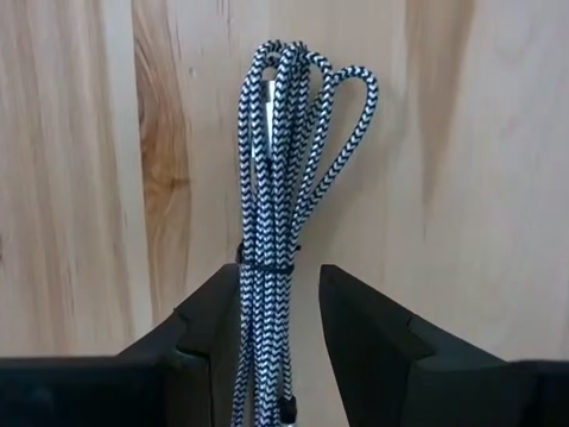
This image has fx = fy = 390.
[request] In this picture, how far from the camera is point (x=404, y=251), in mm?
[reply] Close to 152 mm.
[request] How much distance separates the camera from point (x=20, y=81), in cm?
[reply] Approximately 11.1 cm.
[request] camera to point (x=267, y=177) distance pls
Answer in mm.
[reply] It's 118 mm away.
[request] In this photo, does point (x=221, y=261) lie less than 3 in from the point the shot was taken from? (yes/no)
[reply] no
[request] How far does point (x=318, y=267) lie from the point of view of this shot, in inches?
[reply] Looks like 5.7 in.
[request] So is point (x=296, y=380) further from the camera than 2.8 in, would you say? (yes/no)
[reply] yes
